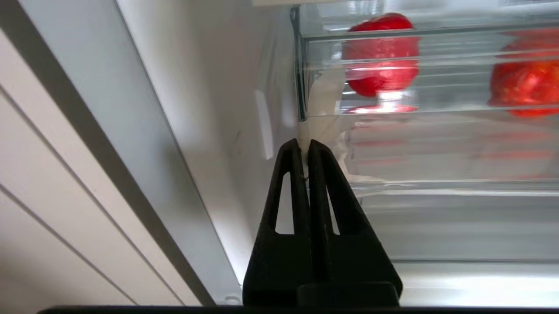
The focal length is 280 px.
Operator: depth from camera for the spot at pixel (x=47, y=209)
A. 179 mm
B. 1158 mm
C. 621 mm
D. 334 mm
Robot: A
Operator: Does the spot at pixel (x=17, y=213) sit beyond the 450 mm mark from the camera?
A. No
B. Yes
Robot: A
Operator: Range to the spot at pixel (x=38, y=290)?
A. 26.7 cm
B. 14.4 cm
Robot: A
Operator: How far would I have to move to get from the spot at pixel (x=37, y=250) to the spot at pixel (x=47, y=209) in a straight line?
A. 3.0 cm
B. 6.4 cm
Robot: B
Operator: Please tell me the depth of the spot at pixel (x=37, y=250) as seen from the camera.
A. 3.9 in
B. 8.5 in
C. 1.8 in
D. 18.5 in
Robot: B
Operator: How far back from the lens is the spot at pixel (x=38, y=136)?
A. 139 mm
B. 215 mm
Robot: A
